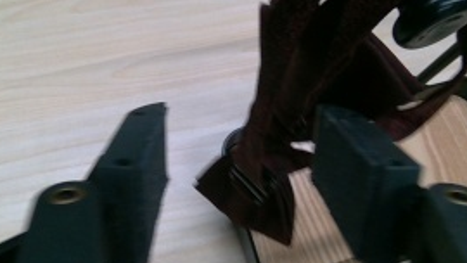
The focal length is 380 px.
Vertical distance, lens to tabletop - 22.8 centimeters.
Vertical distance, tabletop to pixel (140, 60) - 0.0 centimeters.
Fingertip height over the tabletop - 12.6 centimeters.
